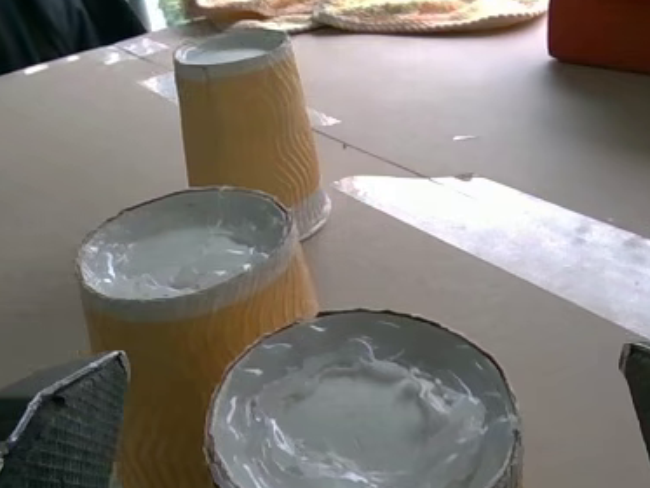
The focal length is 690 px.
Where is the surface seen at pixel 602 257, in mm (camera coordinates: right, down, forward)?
(110, 5, 276)

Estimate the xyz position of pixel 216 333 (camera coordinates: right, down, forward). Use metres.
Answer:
(-0.023, 0.019, 0.146)

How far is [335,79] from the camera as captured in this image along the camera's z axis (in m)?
0.509

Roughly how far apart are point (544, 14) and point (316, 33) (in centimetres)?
19.2

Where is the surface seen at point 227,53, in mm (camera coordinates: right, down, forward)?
(-41, -80, 298)

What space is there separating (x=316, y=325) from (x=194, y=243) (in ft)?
0.174

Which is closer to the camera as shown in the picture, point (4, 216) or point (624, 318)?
point (624, 318)

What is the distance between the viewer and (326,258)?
0.300 meters

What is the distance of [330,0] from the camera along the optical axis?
63.4 cm

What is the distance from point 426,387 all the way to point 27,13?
0.957 metres

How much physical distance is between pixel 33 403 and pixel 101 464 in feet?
0.063

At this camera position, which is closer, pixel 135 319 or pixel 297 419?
pixel 297 419

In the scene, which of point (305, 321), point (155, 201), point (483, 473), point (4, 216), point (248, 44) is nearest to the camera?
point (483, 473)

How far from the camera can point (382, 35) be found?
0.590 metres

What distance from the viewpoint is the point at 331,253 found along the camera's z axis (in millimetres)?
304

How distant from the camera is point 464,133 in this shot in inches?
15.68

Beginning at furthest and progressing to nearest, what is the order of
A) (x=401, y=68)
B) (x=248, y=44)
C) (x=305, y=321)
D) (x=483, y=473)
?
(x=401, y=68) > (x=248, y=44) > (x=305, y=321) > (x=483, y=473)

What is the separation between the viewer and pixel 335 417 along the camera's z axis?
0.361 ft

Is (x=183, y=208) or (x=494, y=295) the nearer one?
(x=183, y=208)

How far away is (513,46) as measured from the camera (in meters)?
0.520

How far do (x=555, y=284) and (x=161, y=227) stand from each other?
0.521 ft

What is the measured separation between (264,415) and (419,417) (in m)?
0.025

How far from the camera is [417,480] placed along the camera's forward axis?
9.5cm
